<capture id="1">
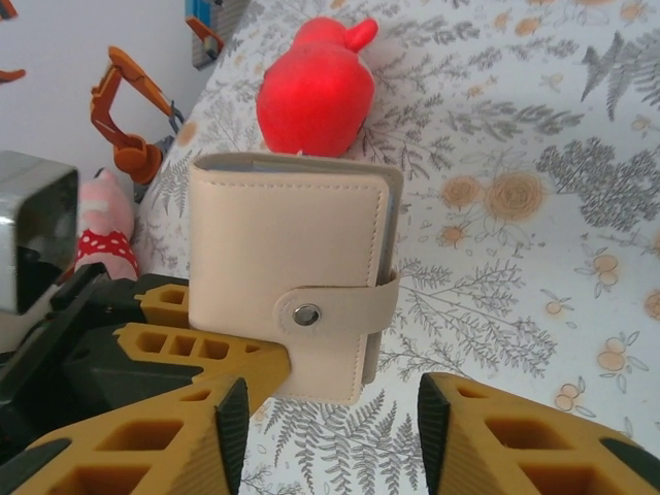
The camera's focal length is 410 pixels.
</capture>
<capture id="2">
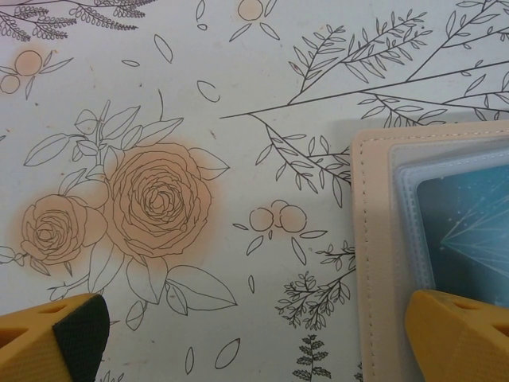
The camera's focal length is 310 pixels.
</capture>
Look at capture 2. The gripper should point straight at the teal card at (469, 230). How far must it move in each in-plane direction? 6.3 centimetres to the right and 2.2 centimetres up
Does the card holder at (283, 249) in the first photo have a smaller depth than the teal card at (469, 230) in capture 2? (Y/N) N
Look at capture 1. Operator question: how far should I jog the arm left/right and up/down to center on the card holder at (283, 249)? 1.7 centimetres to the left and 0.9 centimetres up
